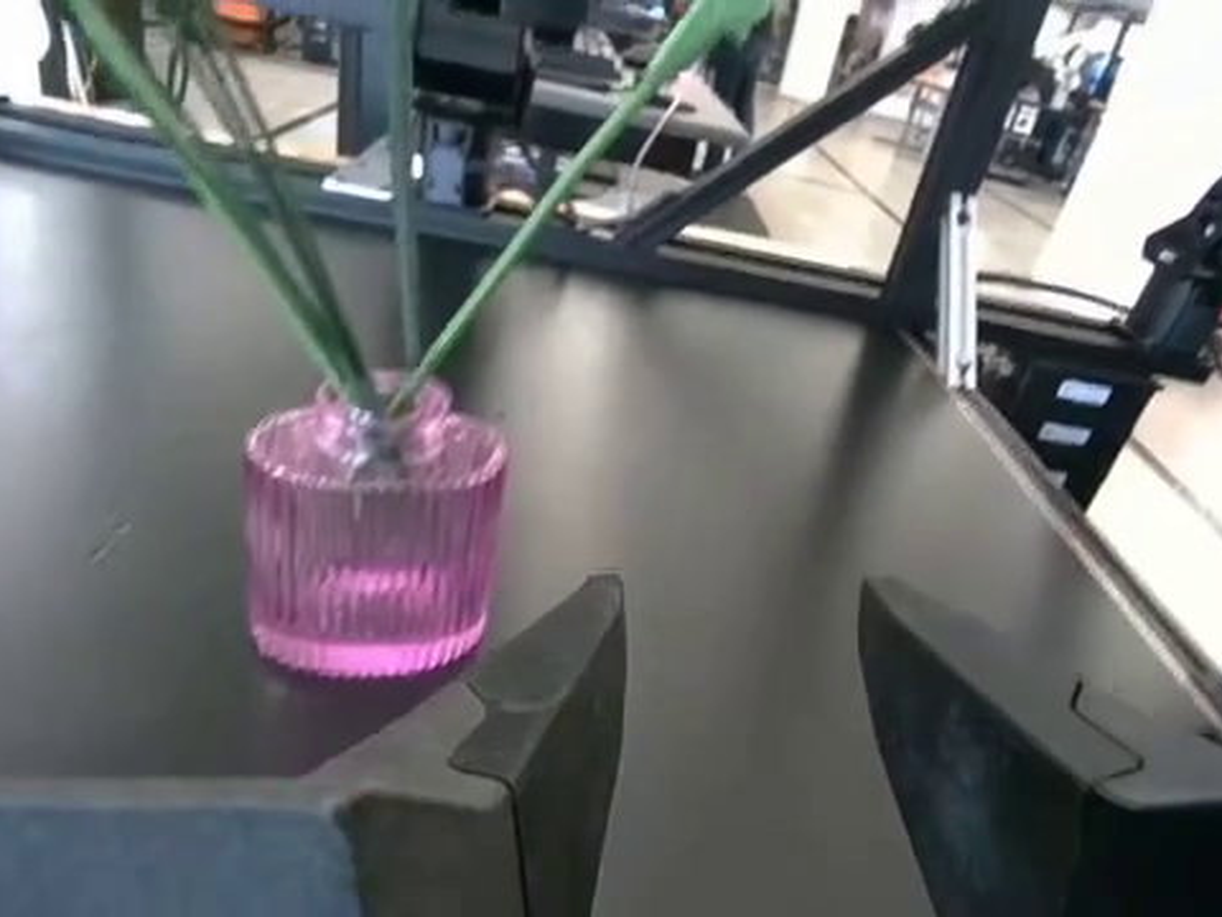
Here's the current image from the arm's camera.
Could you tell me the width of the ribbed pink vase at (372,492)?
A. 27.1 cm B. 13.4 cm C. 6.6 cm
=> C.
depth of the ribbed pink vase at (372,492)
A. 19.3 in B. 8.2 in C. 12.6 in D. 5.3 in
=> B.
